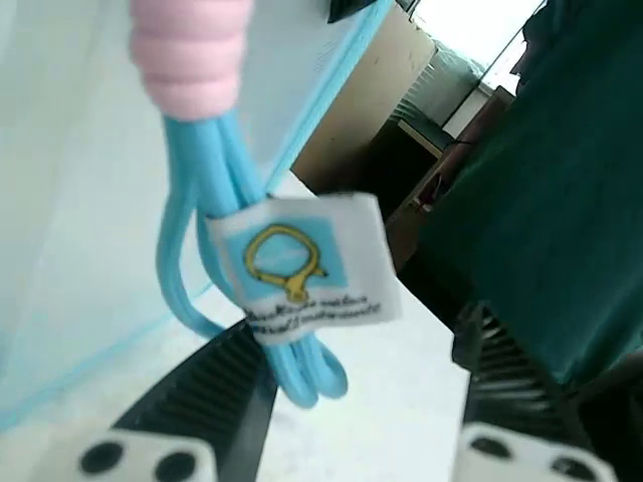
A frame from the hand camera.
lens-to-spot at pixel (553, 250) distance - 57.2 cm.
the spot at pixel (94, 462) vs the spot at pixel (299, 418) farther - The spot at pixel (299, 418).
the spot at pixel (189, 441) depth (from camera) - 7.8 cm.
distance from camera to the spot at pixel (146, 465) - 7.2 cm.
